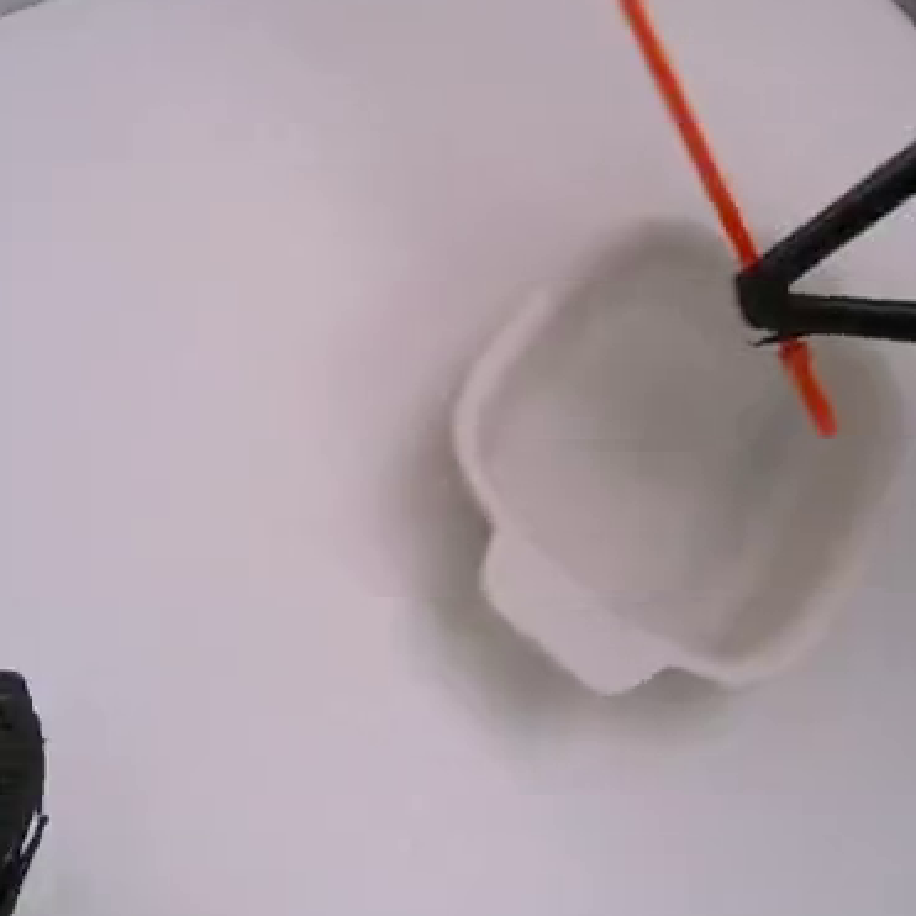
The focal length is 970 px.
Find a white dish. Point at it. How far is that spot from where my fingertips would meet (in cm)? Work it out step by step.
Where the fingertips would meet: pixel (512, 719), depth ≈ 9.5 cm
White dish: pixel (675, 514), depth ≈ 37.0 cm
Ahead = object depth − fingertip depth = 37.0 − 9.5 = 27.5 cm
Right of the fingertips ≈ 6.4 cm
Down from the fingertips ≈ 2.1 cm
Total distance = √(ahead² + right² + down²) = √(27.5² + 6.4² + 2.1²) = 28.3 cm
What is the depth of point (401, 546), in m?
0.33
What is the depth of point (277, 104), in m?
0.44
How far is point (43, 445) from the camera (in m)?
0.30
